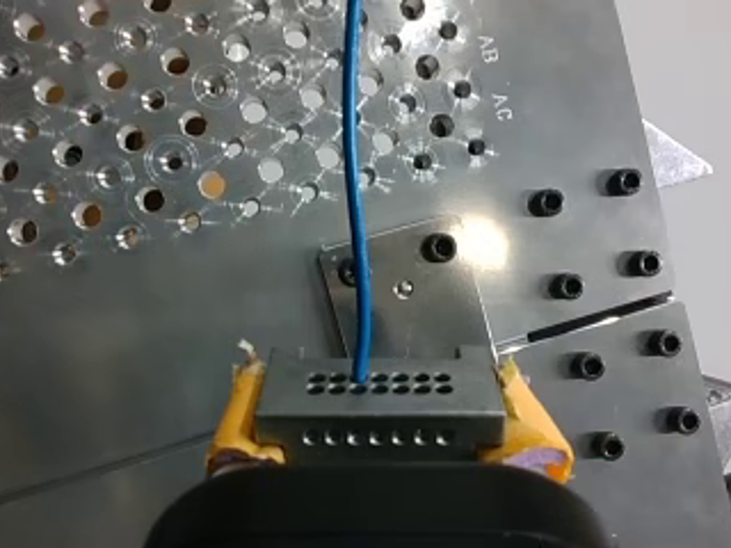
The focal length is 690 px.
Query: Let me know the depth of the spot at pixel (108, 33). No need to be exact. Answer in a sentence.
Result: I'd say 22 centimetres.
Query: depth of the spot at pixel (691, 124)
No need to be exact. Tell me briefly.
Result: 28 centimetres from the camera.
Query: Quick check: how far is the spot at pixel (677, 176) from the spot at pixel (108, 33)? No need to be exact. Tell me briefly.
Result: About 21 centimetres apart.
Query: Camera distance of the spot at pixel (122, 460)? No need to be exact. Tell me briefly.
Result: About 22 centimetres.
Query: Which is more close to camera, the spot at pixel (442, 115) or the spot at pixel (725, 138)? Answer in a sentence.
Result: I'd say the spot at pixel (442, 115).
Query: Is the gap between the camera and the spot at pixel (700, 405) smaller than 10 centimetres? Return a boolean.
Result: false
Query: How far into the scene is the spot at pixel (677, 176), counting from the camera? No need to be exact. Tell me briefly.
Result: 27 centimetres, roughly.
